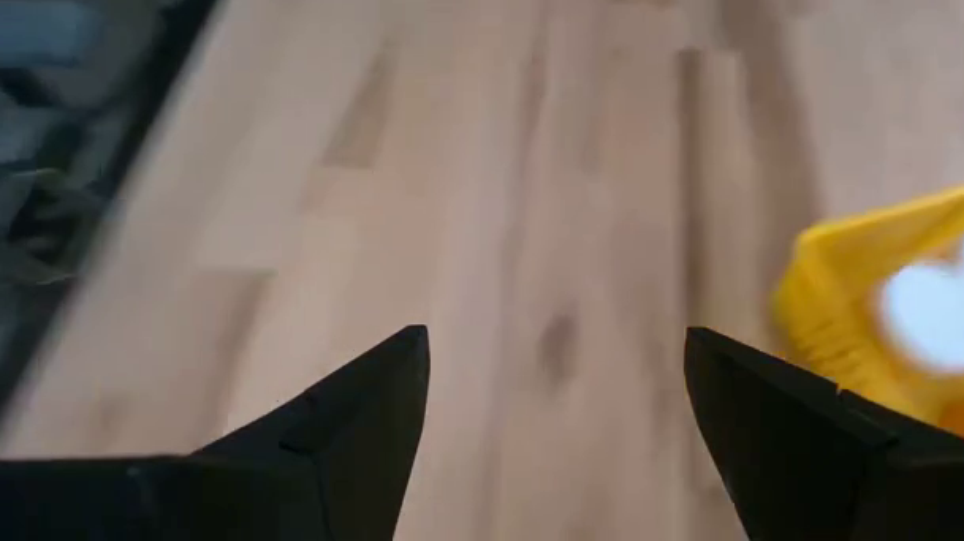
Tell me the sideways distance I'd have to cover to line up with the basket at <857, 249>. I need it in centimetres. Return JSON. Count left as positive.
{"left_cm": -15.2}
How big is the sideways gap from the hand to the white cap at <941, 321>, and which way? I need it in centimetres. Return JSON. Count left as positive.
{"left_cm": -16.0}
